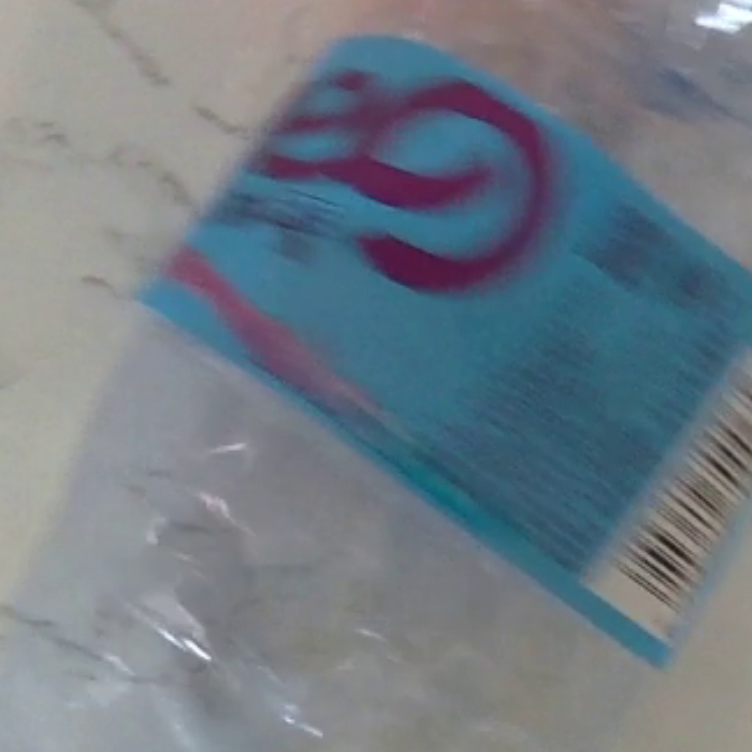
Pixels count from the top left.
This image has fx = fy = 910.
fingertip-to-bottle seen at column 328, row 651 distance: 63 millimeters
